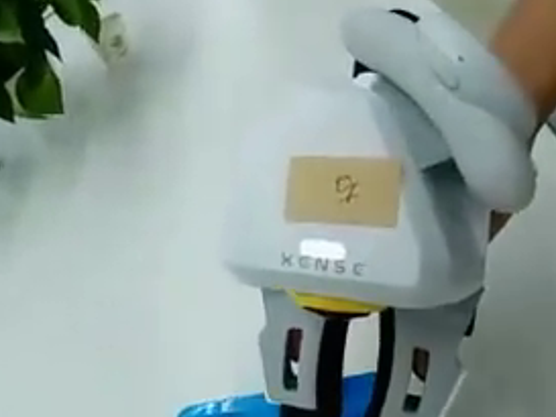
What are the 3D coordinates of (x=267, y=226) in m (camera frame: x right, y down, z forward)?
(-0.002, 0.004, 0.099)

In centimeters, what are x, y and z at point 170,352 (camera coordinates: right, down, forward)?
(-8.2, 10.3, 29.8)

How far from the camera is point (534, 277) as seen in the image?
268mm

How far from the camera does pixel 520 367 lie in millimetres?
229

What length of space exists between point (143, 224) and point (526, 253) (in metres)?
0.332

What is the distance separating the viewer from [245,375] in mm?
273

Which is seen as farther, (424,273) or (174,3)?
(174,3)

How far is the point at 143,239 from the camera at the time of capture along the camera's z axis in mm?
382

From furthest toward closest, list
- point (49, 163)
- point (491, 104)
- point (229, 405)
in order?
point (49, 163), point (229, 405), point (491, 104)

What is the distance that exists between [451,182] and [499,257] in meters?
0.227

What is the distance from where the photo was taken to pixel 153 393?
27.8 centimetres

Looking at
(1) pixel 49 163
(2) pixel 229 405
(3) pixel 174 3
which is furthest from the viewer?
(3) pixel 174 3

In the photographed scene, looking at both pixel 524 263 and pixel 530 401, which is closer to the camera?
pixel 530 401

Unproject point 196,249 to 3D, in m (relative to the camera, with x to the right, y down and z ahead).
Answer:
(-0.069, 0.033, 0.357)

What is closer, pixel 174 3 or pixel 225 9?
pixel 225 9

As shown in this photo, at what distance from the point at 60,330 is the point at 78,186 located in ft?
0.626

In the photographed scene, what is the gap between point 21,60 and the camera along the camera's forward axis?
0.417 metres

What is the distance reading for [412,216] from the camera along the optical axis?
3.53 inches

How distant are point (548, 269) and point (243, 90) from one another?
38.8cm

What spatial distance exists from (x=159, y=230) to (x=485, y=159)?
337 millimetres

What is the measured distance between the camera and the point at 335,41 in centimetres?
54.8

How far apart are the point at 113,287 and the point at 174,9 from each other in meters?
0.673

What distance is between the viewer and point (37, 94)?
0.438m
